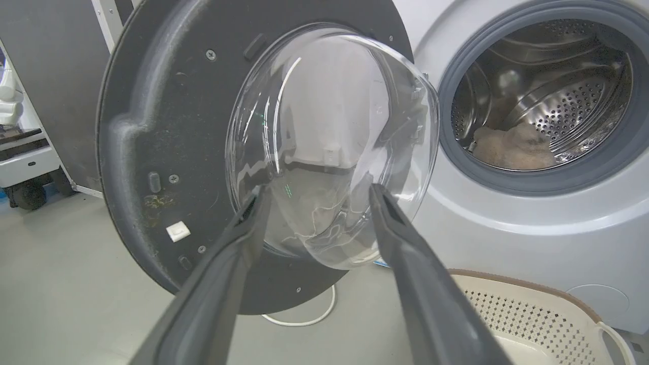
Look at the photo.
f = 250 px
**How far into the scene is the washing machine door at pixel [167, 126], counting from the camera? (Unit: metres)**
0.192 m from the camera.

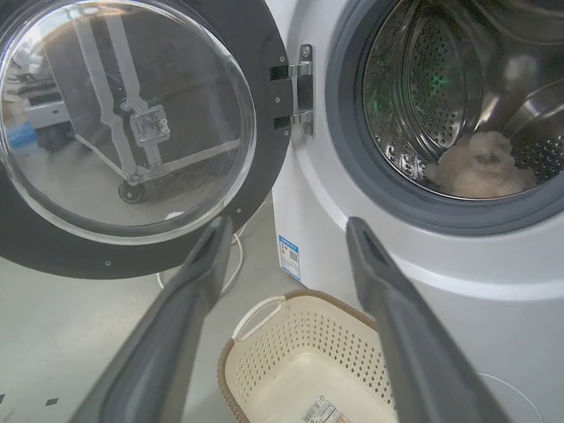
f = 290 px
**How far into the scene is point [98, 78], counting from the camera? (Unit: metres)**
0.328 m from the camera.

